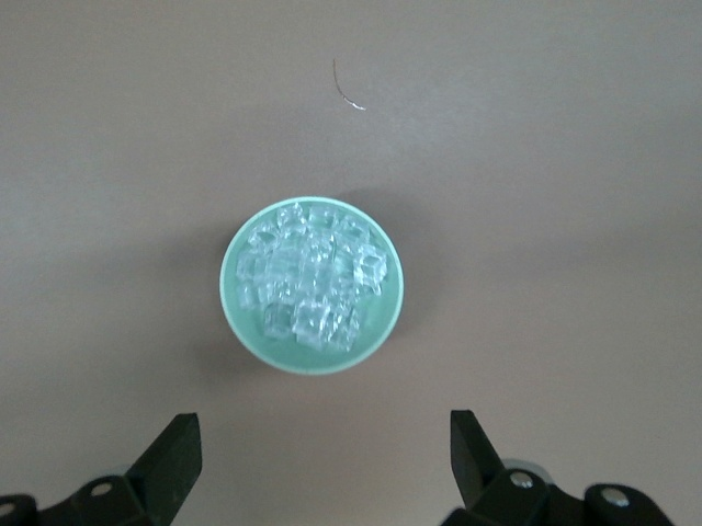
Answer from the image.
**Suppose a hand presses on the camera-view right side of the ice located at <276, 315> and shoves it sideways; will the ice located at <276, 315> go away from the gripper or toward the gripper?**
away from the gripper

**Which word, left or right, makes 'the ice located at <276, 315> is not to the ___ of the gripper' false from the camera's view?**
left

